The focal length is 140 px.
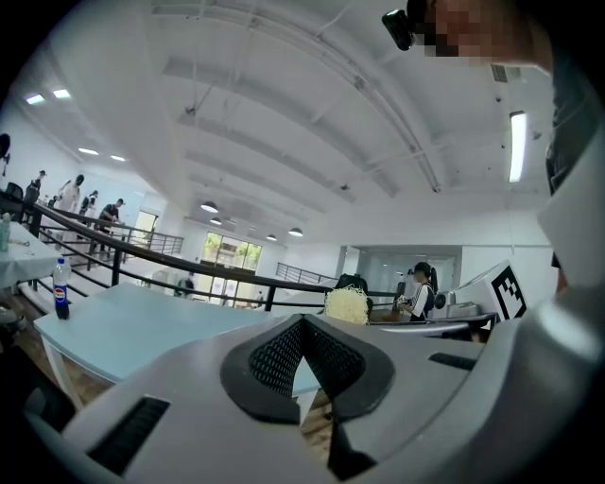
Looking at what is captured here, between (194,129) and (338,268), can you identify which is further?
(338,268)

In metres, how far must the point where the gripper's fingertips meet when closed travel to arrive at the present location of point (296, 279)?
6.18

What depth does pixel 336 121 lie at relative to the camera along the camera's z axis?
2064 millimetres

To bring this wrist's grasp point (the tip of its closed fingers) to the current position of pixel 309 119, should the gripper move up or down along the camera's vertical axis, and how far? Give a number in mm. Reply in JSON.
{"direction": "up", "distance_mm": 2320}

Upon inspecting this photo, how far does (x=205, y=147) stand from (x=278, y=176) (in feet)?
7.88

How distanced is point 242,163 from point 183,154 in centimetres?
199.4

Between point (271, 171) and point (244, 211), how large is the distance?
331.2 cm

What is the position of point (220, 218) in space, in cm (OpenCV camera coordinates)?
(-404.6, -124.2, 667.3)

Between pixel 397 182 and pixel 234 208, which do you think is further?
pixel 234 208

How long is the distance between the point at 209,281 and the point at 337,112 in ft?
29.42

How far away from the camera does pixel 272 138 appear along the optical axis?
9.527 ft

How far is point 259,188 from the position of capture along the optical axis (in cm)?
503.5

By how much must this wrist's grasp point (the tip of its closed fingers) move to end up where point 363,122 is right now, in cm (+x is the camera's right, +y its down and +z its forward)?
(106.5, -211.6, 177.9)

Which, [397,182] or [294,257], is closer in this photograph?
[397,182]

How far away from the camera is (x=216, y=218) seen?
656.6 centimetres

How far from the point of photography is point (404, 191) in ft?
10.69

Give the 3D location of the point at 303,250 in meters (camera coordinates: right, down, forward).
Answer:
(0.165, 0.327, 6.802)

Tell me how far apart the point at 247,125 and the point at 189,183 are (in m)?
4.10

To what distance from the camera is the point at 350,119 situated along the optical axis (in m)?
1.92

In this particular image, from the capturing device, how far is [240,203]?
6.57 meters

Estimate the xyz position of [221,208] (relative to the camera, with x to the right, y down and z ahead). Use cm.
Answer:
(-391.5, -173.5, 649.5)

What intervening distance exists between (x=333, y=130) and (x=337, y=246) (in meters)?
3.74

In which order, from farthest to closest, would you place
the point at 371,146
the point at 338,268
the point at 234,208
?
1. the point at 234,208
2. the point at 338,268
3. the point at 371,146

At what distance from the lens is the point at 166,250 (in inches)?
193.28

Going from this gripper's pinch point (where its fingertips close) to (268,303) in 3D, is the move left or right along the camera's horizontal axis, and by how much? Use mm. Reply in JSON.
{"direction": "left", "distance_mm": 311}

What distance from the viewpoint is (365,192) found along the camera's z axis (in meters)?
4.00

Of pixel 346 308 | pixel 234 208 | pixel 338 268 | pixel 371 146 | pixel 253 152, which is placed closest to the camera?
pixel 346 308
